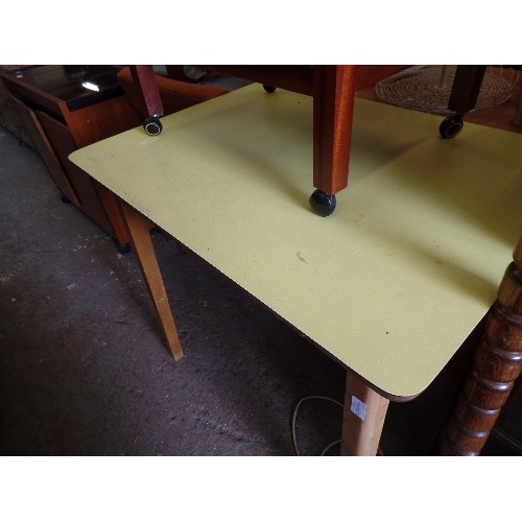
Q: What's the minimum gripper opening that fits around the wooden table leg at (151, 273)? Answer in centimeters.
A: 5.6
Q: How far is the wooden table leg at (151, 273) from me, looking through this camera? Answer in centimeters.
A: 189.7
